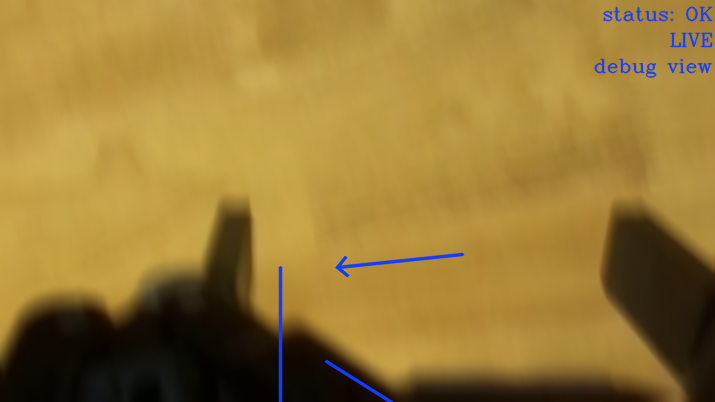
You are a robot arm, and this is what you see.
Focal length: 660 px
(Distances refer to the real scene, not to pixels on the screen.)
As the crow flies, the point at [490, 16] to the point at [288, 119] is 9 cm.
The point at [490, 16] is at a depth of 26 cm.
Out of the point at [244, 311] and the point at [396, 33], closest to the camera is the point at [244, 311].
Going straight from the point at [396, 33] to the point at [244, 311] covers 18 cm.
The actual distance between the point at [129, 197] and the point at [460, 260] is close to 15 cm.
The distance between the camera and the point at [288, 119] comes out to 28 cm.
